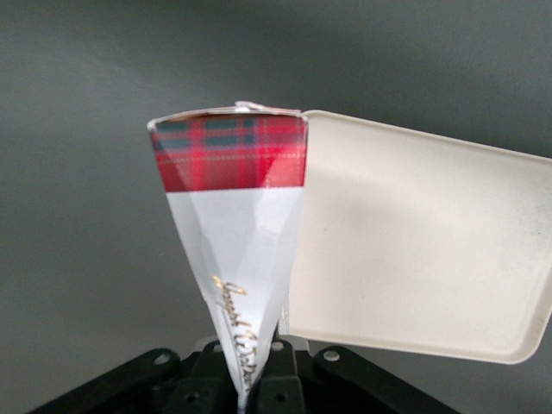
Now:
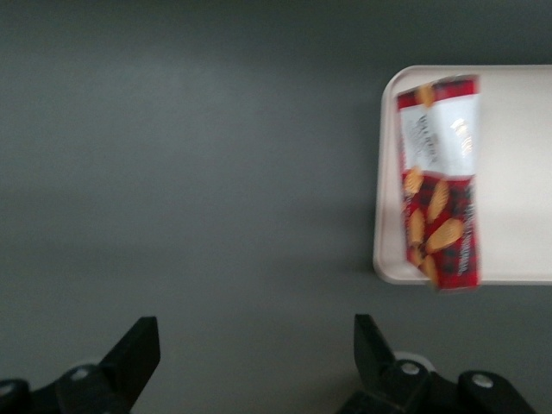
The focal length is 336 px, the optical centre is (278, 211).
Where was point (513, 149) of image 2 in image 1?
[409, 215]
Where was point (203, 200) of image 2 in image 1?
[67, 213]
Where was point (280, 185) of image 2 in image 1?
[159, 211]
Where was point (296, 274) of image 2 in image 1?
[166, 310]
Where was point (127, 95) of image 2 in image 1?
out of view
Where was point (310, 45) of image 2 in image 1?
[212, 63]
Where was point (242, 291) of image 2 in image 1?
[102, 321]
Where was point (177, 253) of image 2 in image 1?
[27, 268]
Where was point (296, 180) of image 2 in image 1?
hidden
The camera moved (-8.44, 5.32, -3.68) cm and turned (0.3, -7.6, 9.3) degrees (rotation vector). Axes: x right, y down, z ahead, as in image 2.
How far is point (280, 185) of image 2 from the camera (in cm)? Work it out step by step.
In image 1: (159, 211)
Lens distortion: small
With the camera's turn undone = (159, 211) rotated by (-0.3, 7.6, -9.3) degrees = (209, 228)
Shift in x = 209 - 280 = -71 px
Pixels from centre = 209 - 278 = -69 px
Depth = (focal length · move right - pixels from centre · move ahead) / shift = (336 · (-8.44) - (-69) · (-3.68)) / (-71) = (-2835.84 - 253.92) / (-71) = -3089.76 / (-71) = 43.5 cm
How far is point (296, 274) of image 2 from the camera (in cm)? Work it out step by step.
In image 1: (166, 310)
Lens distortion: small
With the camera's turn undone = (166, 310) rotated by (-0.3, 7.6, -9.3) degrees = (230, 322)
Shift in x = 230 - 296 = -66 px
Pixels from centre = 230 - 278 = -48 px
Depth = (focal length · move right - pixels from centre · move ahead) / shift = (336 · (-8.44) - (-48) · (-3.68)) / (-66) = (-2835.84 - 176.64) / (-66) = -3012.48 / (-66) = 45.6 cm
